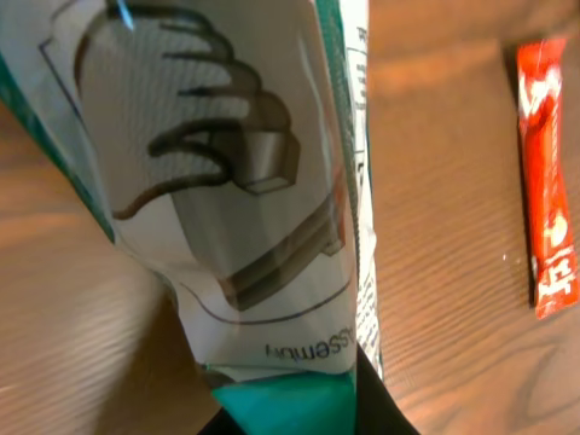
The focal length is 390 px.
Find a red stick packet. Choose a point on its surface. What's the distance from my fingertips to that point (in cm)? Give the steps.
Where the fingertips would meet: at (306, 356), depth ≈ 9.5 cm
Red stick packet: at (555, 265), depth ≈ 23.7 cm
Ahead = object depth - fingertip depth = 23.7 - 9.5 = 14.2 cm
Right of the fingertips ≈ 15.0 cm
Down from the fingertips ≈ -0.5 cm
Distance = sqrt(ahead^2 + right^2 + down^2) = sqrt(14.2^2 + 15.0^2 + (-0.5)^2) = 20.7 cm
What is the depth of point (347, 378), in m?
0.07
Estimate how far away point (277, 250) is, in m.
0.07
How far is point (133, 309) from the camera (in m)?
0.17
